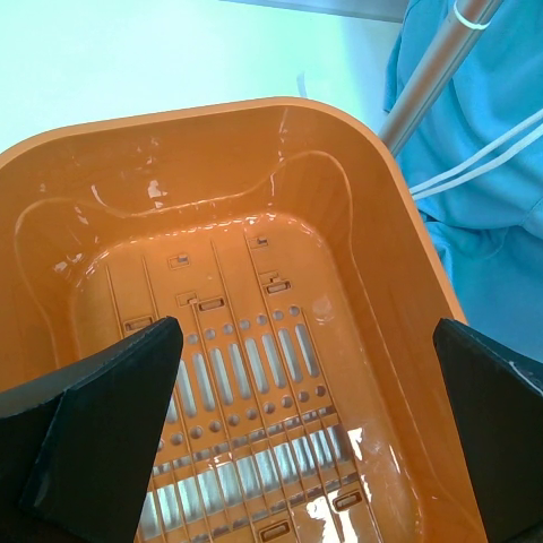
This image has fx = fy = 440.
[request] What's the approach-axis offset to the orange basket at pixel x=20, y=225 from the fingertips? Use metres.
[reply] About 0.127 metres
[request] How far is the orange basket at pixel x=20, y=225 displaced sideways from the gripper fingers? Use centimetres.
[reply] 19.3 centimetres left
